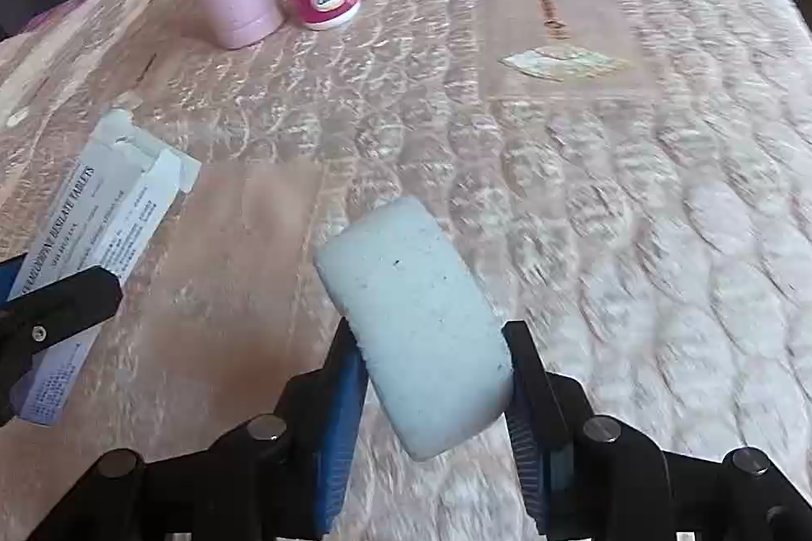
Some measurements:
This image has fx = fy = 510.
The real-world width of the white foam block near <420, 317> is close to 2.8 cm.
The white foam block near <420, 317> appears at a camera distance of 10.3 cm.
